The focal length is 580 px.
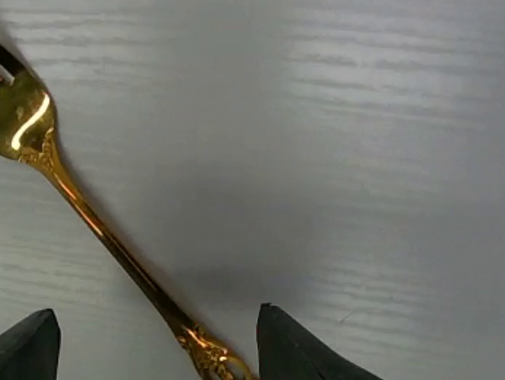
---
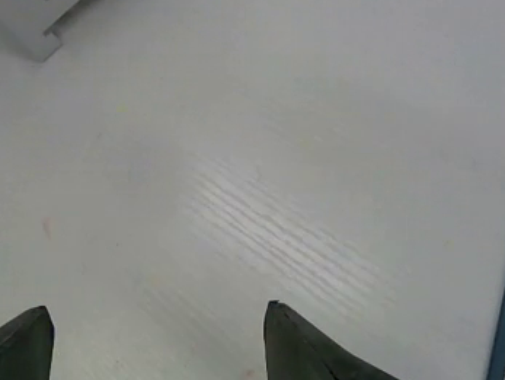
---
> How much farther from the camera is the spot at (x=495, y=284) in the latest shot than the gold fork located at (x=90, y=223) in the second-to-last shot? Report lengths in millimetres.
96 millimeters
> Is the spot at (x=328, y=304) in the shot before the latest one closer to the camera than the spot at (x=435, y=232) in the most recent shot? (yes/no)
yes
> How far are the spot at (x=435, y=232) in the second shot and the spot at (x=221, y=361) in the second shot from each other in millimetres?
121 millimeters
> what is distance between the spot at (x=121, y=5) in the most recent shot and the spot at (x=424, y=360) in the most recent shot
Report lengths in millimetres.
280 millimeters
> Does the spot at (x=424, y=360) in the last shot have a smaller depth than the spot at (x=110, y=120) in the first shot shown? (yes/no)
no
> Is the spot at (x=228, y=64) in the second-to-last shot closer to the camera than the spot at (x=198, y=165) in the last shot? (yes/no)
yes
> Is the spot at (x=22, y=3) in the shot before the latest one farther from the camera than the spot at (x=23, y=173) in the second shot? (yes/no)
no
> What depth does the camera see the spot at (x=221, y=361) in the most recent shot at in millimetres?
283 millimeters
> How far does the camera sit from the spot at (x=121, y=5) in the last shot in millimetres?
379 millimeters
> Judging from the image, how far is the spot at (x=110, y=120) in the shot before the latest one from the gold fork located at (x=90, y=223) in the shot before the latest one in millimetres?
32 millimeters
